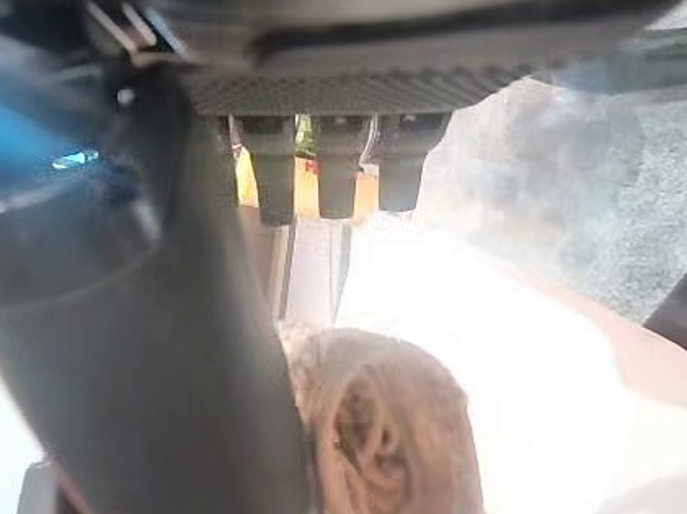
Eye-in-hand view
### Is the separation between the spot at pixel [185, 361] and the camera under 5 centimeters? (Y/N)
N

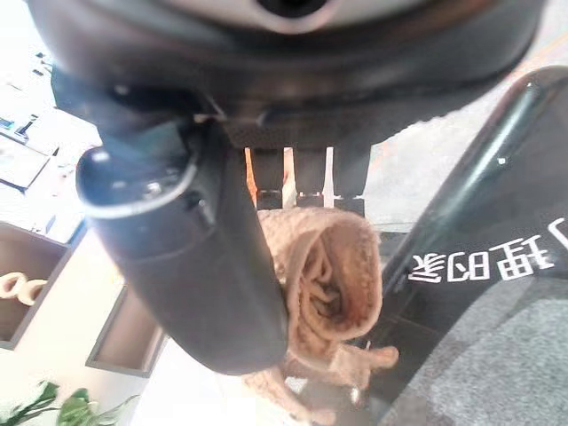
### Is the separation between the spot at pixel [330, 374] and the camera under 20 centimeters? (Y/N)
Y

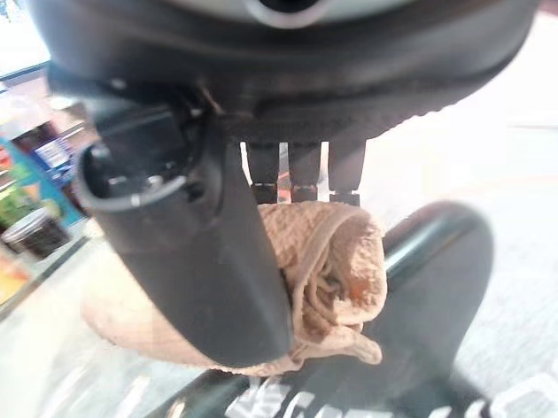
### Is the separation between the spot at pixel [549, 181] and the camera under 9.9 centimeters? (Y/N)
N

